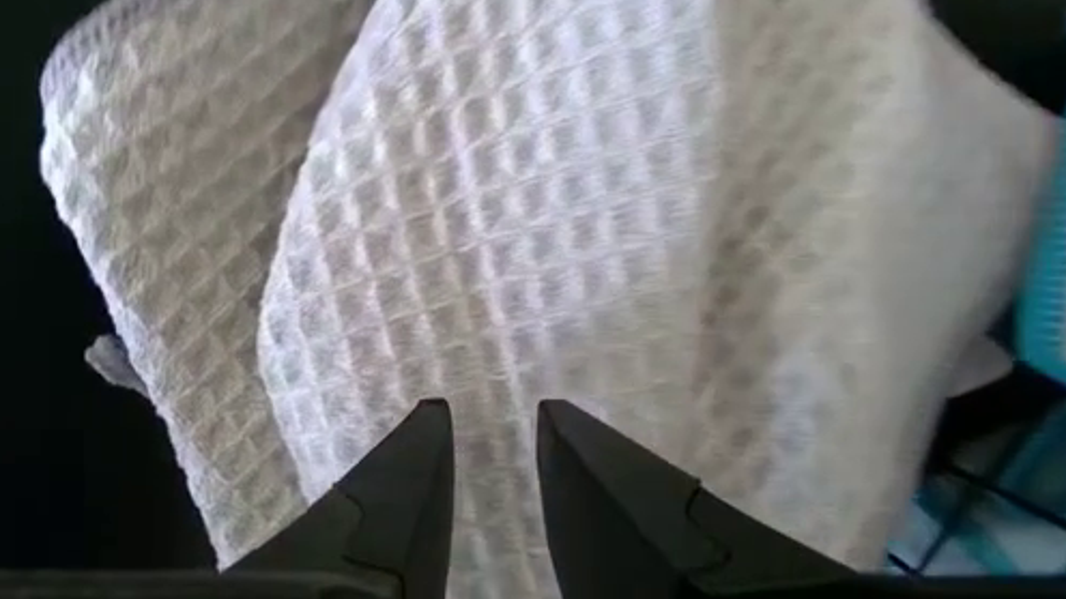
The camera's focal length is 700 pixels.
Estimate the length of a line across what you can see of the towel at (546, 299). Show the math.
Real size ≈ 17.8 cm
Opposite edges: (106, 299), (1004, 299)
Size in the image = 1004 − 106 = 898 px
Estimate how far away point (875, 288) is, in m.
0.127
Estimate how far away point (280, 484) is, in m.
0.131
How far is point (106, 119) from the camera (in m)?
0.113
